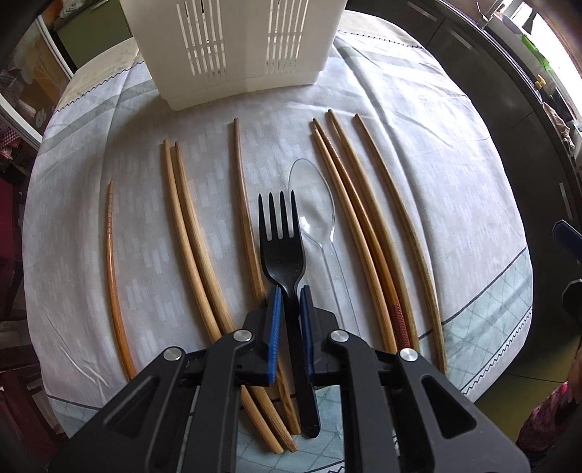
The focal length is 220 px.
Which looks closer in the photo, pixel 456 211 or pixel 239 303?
pixel 239 303

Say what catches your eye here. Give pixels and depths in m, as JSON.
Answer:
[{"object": "white slotted utensil holder", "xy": [232, 50], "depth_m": 0.107}]

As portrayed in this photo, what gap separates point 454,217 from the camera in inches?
6.09

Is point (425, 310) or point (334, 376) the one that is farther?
point (425, 310)

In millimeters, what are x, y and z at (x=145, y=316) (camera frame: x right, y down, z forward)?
(-92, 50, 117)

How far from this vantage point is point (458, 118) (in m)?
0.19

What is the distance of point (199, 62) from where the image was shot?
0.11m

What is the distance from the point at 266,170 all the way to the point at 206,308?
0.10 metres

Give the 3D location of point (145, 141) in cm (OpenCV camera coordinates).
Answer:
(-11.4, -7.7, 13.8)

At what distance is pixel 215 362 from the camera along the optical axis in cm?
6.3

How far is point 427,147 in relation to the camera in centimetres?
16.5

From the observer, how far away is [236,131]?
0.14 metres

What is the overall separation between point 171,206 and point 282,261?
0.08 meters

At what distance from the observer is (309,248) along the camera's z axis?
0.14m

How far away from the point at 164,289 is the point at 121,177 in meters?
0.09

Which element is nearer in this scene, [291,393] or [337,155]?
[291,393]

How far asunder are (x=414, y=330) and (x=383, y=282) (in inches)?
1.77

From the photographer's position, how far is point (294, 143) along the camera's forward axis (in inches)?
5.89
